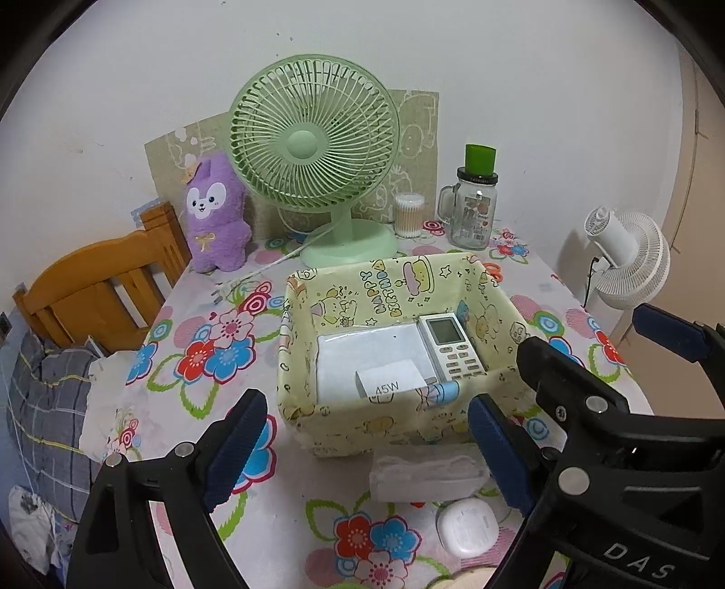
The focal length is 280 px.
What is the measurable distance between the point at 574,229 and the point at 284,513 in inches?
36.62

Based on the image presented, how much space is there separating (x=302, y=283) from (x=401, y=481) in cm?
19.6

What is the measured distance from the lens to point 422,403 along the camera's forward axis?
0.164m

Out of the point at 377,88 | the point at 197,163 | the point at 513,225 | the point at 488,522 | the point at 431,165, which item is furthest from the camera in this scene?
the point at 513,225

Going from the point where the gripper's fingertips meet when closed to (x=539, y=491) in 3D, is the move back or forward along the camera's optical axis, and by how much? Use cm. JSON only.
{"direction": "back", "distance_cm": 7.8}

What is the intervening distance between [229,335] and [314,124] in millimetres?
287

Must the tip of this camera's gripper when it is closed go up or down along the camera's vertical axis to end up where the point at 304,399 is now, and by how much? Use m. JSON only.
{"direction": "down", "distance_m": 0.027}

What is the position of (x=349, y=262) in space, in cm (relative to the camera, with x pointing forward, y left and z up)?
(44.0, 2.6, 8.7)

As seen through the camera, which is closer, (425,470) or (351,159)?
(425,470)

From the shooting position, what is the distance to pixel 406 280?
28.8 centimetres

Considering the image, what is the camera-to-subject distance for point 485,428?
0.090m

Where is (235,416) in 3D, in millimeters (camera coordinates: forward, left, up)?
(89, 47, -36)

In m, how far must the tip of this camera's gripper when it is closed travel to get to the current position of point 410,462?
0.099

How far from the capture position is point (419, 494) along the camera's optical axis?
7.01 inches

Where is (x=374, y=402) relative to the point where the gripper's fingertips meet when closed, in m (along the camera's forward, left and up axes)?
(0.031, -0.005, -0.017)

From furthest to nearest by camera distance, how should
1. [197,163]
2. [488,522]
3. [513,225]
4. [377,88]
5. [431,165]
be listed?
1. [513,225]
2. [431,165]
3. [197,163]
4. [377,88]
5. [488,522]

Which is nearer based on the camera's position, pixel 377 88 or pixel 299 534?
pixel 299 534

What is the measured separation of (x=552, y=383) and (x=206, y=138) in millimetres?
604

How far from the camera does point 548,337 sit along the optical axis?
1.024 feet

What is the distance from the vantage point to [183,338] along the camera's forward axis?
13.79 inches

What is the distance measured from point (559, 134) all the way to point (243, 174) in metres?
0.696

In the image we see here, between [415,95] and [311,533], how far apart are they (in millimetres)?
651

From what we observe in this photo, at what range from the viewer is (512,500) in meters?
0.061

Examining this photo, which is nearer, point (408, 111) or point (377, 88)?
point (377, 88)

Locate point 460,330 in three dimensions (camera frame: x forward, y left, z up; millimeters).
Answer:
(298, -106, -15)

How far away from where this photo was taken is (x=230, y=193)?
0.413m

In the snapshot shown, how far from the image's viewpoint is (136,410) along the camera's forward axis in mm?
256
